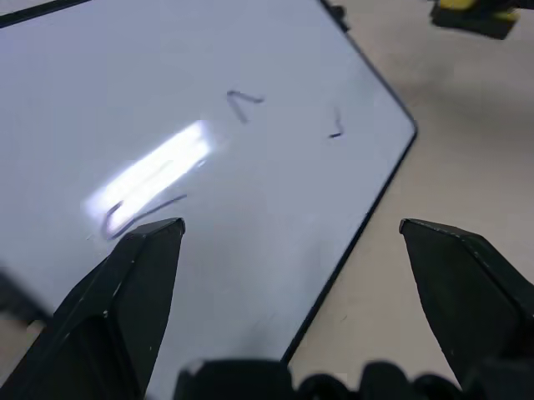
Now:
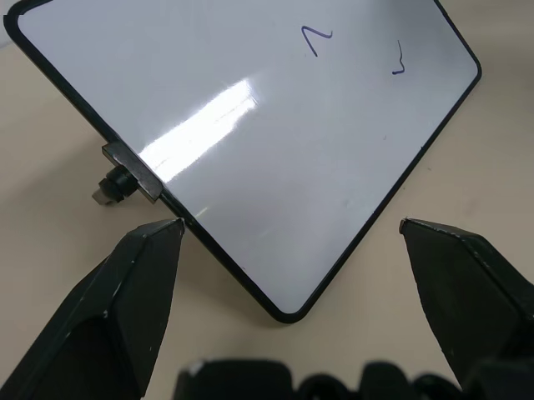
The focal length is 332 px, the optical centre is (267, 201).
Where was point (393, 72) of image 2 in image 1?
[330, 136]
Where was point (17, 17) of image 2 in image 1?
out of view
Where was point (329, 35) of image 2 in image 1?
[261, 99]
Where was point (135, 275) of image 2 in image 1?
on the gripper
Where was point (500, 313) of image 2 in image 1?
on the gripper
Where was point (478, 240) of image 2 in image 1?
on the gripper
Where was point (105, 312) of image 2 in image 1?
on the gripper
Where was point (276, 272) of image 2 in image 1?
out of view
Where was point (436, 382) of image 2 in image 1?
on the gripper
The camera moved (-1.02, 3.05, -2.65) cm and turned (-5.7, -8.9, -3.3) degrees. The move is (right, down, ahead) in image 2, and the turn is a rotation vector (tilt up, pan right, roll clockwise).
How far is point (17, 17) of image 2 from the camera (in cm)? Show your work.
Same point in image 1: out of view, so can't triangulate
Depth by eye ≈ 14.2 cm
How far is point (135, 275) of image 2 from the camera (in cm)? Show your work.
Same point in image 1: it moves with the camera, so can't triangulate
Depth by eye ≈ 6.7 cm
